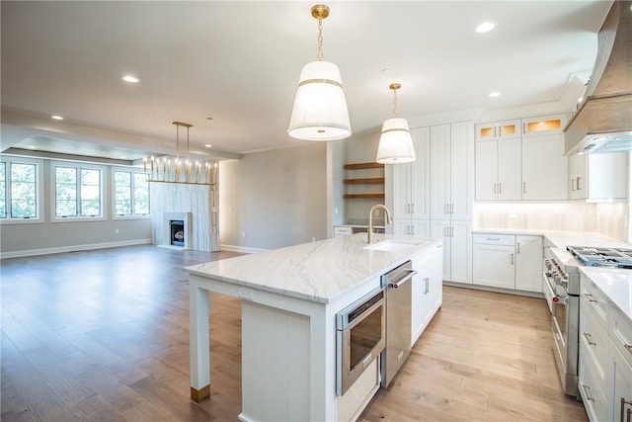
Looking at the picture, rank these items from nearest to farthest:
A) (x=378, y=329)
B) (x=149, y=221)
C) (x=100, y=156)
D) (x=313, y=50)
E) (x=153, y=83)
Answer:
(x=378, y=329) < (x=313, y=50) < (x=153, y=83) < (x=100, y=156) < (x=149, y=221)

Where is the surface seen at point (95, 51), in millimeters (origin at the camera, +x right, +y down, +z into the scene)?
(-1986, -1430, 2668)

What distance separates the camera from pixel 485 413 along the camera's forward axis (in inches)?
73.2

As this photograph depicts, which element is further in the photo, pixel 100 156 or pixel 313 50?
pixel 100 156

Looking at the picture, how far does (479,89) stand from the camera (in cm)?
359

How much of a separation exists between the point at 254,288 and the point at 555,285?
2308 mm

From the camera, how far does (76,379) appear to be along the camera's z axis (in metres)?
2.25

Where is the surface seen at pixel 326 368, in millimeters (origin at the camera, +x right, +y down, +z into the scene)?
(48, 723, 1366)

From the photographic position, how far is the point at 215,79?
3295mm

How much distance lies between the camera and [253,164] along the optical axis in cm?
779

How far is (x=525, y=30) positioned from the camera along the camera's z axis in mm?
2359

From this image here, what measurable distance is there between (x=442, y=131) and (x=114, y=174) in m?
9.56

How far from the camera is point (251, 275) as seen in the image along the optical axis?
1708mm

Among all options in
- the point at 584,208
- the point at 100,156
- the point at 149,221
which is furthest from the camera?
the point at 149,221

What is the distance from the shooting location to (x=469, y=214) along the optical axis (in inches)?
175

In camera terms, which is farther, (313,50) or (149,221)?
(149,221)

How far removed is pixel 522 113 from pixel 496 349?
3369 mm

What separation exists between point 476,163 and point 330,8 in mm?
3558

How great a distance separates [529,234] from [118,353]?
193 inches

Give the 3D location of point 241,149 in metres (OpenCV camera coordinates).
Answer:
(-1.89, -1.55, 7.51)

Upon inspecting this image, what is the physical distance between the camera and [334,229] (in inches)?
217

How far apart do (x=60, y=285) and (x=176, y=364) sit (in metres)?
3.89

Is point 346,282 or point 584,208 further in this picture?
point 584,208
